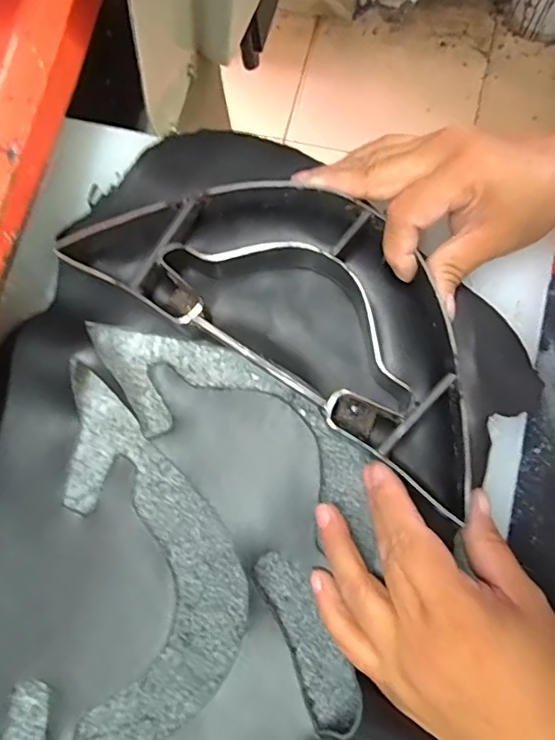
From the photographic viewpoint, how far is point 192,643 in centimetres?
29.9

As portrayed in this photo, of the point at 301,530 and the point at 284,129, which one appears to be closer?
the point at 301,530

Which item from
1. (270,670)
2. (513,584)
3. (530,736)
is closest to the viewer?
(530,736)

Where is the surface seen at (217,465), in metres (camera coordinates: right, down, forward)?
(-0.035, 0.055, 0.316)

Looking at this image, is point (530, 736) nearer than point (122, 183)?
Yes

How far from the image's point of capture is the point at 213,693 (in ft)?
0.96

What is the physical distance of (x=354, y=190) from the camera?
12.14 inches

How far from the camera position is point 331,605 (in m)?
0.28

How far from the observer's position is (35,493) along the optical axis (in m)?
0.32

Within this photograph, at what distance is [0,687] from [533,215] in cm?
38.4

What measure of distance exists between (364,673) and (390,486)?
0.312ft

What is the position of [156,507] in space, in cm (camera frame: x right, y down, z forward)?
(-6.9, 7.9, 31.4)

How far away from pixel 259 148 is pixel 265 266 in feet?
0.27

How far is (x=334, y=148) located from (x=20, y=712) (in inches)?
60.36

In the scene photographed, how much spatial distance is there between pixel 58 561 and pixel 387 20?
175.8 cm

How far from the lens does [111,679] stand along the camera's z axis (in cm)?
29.8

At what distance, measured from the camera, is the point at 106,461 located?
32.1 centimetres

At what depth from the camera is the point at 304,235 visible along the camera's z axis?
337 mm

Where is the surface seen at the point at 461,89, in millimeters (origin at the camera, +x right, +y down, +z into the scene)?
(526, -803, 1564)

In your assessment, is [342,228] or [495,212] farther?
[342,228]

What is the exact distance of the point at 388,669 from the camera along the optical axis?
0.867 ft

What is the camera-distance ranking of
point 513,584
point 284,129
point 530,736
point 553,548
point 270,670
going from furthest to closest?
1. point 284,129
2. point 553,548
3. point 270,670
4. point 513,584
5. point 530,736

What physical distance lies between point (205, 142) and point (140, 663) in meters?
0.32
